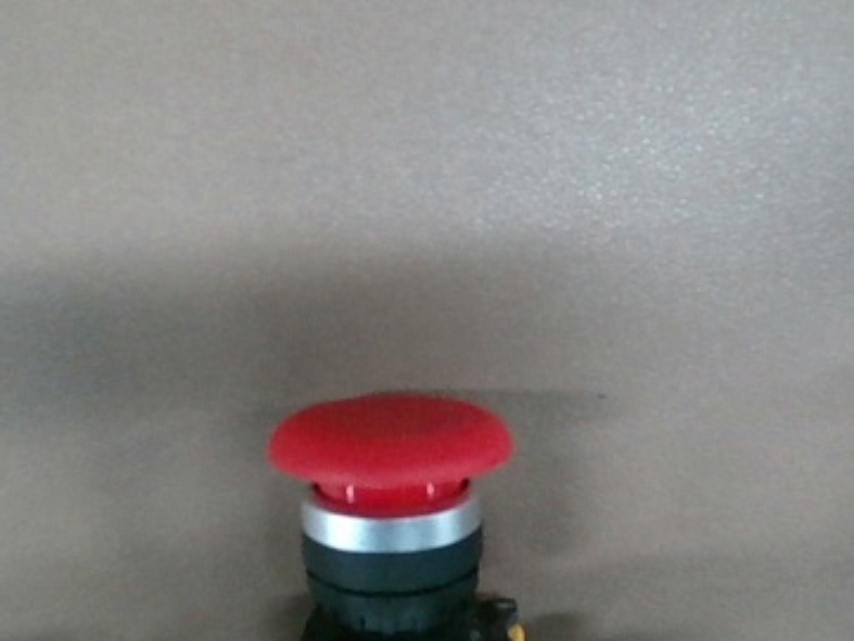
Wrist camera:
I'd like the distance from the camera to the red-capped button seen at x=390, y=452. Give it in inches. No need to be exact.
The camera is 5 in from the red-capped button seen at x=390, y=452.
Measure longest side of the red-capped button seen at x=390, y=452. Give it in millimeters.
Probably 37 mm.
